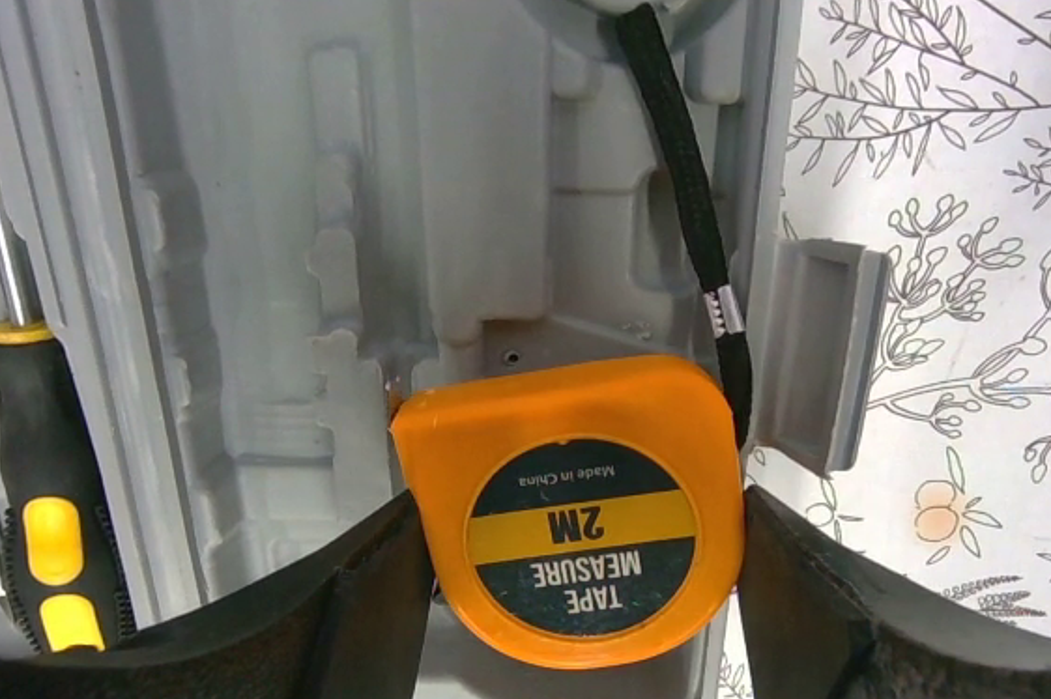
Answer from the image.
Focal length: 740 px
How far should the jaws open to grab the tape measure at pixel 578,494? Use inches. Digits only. 2.2
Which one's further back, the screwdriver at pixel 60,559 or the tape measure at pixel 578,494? screwdriver
